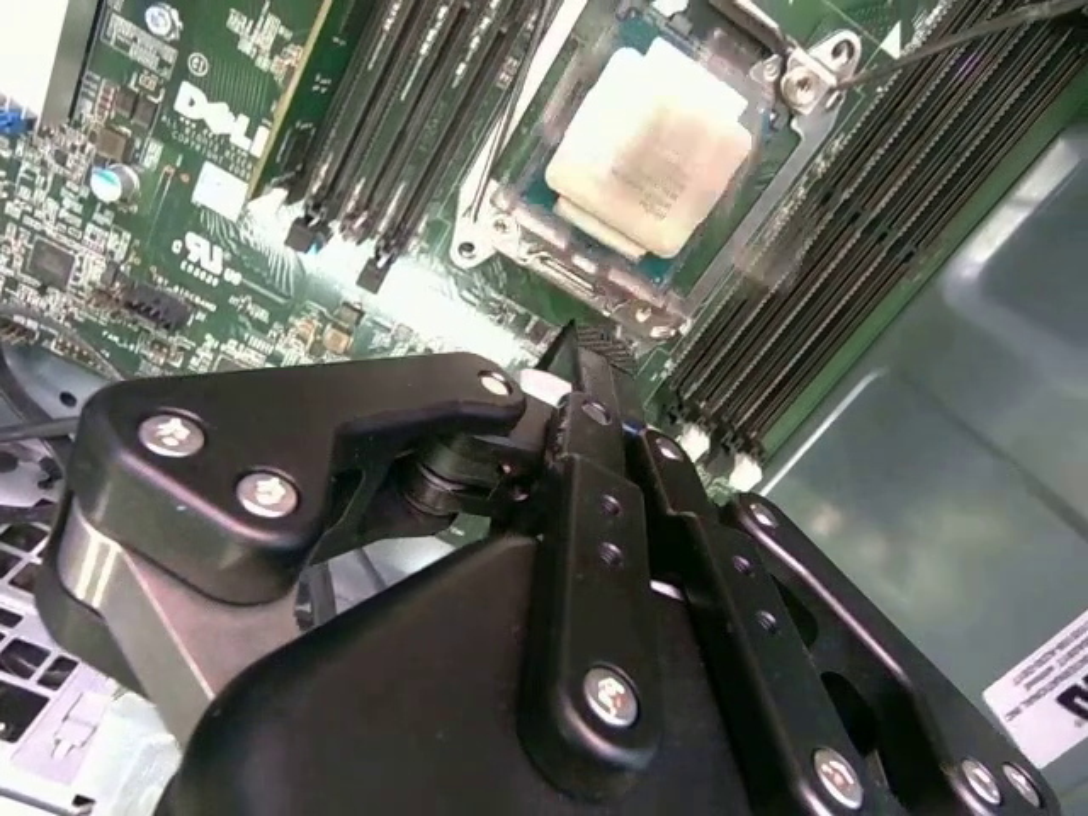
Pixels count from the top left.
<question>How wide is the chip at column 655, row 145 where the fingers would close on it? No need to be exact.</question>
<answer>44 mm</answer>
